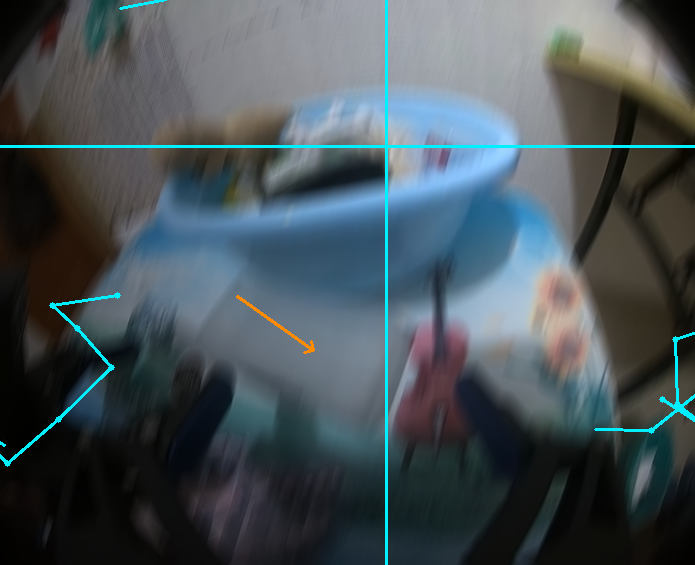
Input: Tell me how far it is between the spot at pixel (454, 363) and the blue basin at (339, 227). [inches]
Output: 4.1
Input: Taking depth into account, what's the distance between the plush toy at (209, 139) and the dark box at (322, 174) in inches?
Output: 4.5
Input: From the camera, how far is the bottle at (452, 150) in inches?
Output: 5.1
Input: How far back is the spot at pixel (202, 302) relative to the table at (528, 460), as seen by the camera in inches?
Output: 6.1
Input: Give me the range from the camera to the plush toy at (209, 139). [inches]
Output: 5.9
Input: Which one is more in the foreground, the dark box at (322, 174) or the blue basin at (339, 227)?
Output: blue basin
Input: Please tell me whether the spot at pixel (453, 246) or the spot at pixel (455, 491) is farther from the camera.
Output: spot at pixel (453, 246)
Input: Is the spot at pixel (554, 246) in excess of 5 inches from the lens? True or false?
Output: true
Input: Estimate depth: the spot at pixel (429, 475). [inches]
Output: 4.0
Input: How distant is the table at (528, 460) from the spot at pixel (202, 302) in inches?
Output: 9.4
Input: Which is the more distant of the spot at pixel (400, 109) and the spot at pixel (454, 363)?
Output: spot at pixel (400, 109)
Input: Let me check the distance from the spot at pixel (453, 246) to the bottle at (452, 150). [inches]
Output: 3.3
